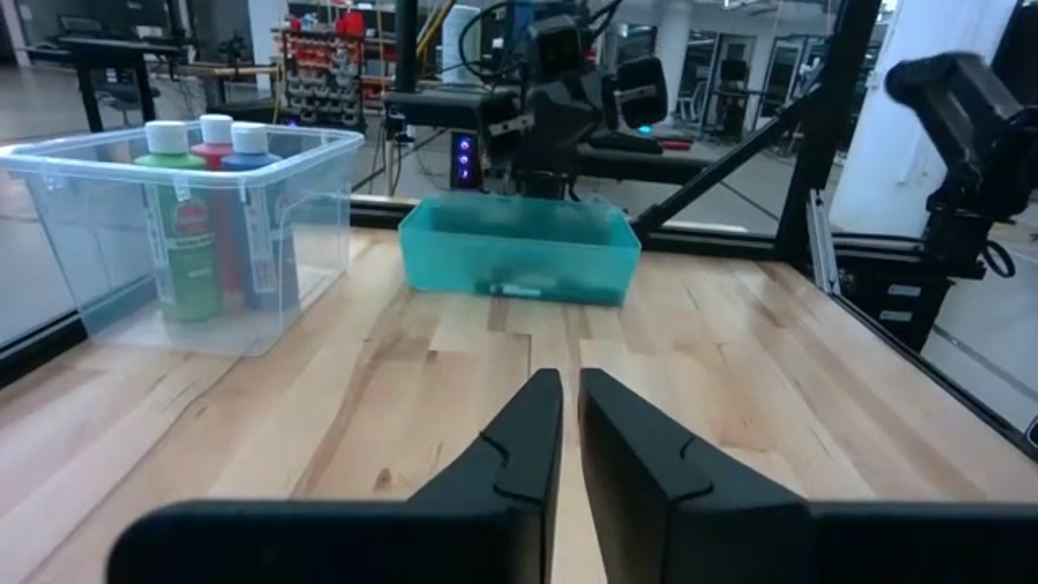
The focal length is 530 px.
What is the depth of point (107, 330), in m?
0.411
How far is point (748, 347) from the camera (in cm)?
50.1
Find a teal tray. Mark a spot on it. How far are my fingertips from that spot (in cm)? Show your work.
Where the fingertips would meet: at (572, 389), depth ≈ 11.0 cm
Teal tray: at (495, 245), depth ≈ 54.3 cm
Forward = object depth - fingertip depth = 54.3 - 11.0 = 43.3 cm
Right of the fingertips ≈ -3.9 cm
Down from the fingertips ≈ -7.2 cm
Straight-line distance = sqrt(forward^2 + right^2 + down^2) = sqrt(43.3^2 + (-3.9)^2 + (-7.2)^2) = 44.1 cm
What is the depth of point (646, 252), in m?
0.740
